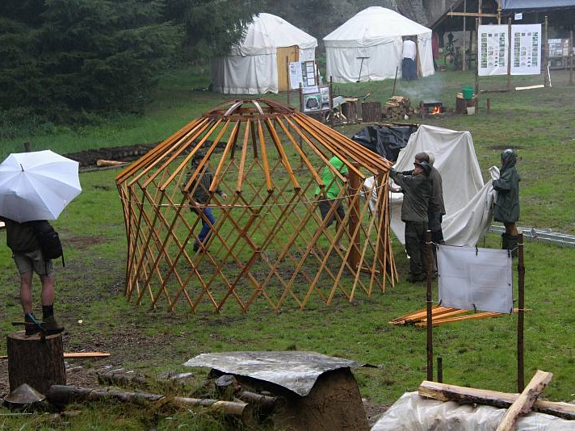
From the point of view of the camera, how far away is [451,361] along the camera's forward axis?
12.7 meters

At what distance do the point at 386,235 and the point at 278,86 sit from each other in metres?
35.7

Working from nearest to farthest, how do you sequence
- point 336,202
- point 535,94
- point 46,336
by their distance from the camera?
point 46,336, point 336,202, point 535,94

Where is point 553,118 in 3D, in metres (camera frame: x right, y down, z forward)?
(5.75, -2.10, 35.86)

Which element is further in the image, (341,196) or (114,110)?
(114,110)

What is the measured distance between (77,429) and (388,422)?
1957 mm

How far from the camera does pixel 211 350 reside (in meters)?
13.8

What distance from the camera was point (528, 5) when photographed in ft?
186

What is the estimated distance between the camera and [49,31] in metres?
38.5

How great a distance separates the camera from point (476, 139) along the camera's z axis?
32.0 meters

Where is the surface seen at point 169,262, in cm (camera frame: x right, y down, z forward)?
(-115, 46, 1616)

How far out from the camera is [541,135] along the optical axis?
32.0m

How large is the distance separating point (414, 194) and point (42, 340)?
6.14 m

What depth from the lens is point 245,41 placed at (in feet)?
169

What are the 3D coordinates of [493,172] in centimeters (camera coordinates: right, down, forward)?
(225, -47, 1807)

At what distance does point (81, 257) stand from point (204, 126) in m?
3.68

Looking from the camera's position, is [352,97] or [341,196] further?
[352,97]

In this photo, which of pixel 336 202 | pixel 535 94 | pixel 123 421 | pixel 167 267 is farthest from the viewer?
pixel 535 94

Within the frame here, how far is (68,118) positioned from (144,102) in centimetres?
569

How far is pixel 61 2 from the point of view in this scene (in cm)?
3735

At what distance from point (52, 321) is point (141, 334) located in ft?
7.72

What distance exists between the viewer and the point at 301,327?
49.0ft

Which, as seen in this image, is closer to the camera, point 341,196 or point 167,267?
point 341,196
